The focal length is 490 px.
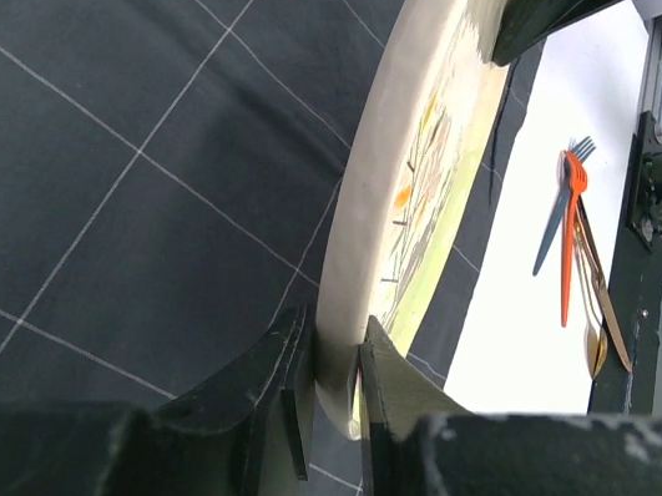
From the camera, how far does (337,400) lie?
0.13 metres

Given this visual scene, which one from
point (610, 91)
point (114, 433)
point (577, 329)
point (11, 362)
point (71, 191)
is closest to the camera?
point (114, 433)

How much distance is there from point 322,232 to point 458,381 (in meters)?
0.15

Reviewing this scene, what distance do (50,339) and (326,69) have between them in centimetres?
21.3

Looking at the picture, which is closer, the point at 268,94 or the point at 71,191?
the point at 71,191

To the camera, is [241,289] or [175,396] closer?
[175,396]

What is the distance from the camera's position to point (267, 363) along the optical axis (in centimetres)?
9.7

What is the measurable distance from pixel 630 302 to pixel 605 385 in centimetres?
11.5

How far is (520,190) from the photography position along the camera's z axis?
422mm

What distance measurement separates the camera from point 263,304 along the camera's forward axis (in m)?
0.25

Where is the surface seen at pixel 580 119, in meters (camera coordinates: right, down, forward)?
(0.269, -0.139, 0.516)

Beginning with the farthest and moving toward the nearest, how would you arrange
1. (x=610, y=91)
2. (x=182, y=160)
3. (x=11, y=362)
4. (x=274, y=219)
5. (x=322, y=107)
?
(x=610, y=91) → (x=322, y=107) → (x=274, y=219) → (x=182, y=160) → (x=11, y=362)

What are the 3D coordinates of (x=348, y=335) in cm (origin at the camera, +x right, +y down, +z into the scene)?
(0.4, 2.2, 12.0)

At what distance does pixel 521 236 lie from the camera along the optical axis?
41.3cm

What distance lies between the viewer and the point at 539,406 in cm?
39.7

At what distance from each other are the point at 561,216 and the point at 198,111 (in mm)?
352

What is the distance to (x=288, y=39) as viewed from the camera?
11.45 inches

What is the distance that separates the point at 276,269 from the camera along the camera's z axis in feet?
0.86

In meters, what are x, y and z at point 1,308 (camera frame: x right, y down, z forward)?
(-0.123, 0.023, 0.186)

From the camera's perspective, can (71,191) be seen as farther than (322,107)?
No

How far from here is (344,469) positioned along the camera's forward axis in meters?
0.27

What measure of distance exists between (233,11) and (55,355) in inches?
7.68
